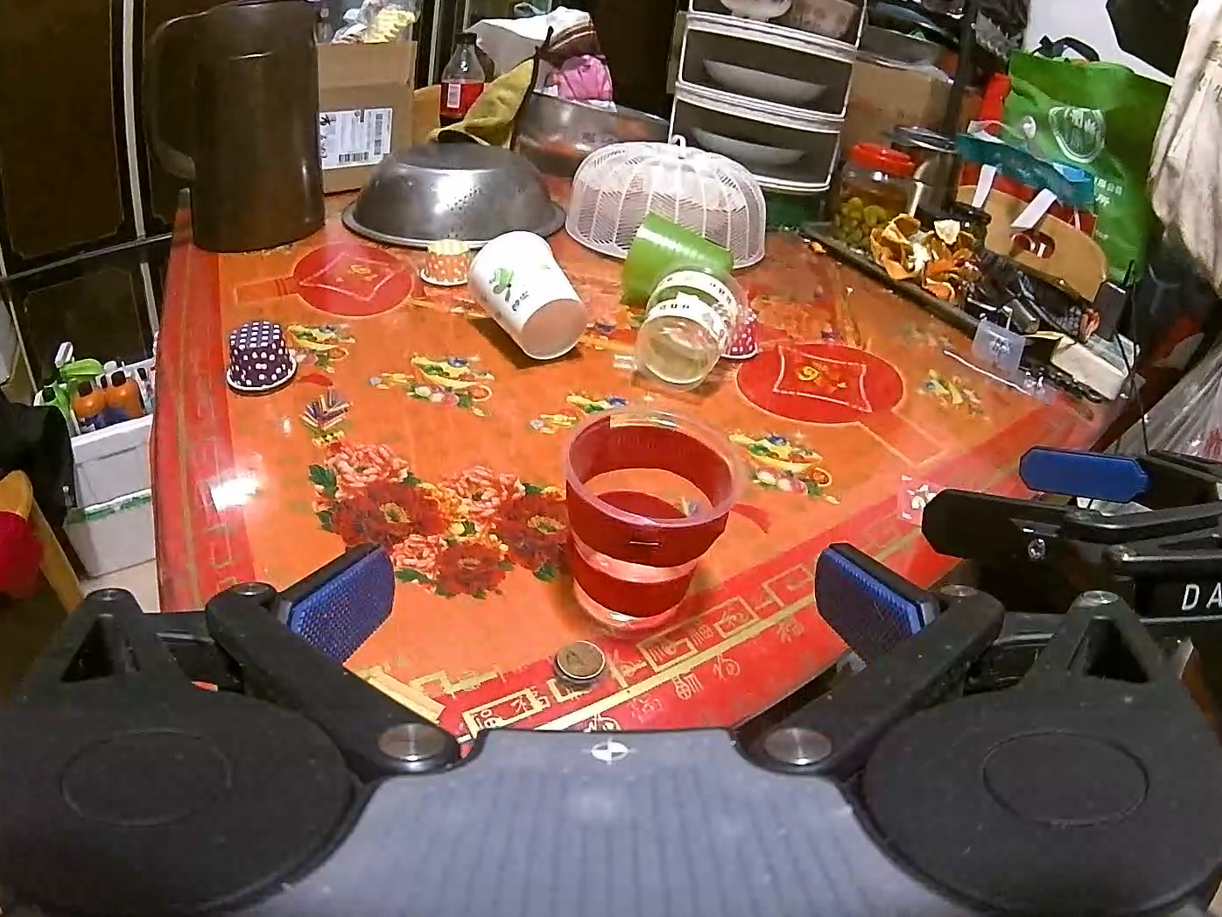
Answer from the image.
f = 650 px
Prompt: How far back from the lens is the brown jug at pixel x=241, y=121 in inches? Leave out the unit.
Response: 21.1

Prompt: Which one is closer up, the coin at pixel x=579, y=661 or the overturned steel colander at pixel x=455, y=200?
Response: coin

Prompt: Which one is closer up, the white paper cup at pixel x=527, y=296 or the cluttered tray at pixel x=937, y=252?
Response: white paper cup

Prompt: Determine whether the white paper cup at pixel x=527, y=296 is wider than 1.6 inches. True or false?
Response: True

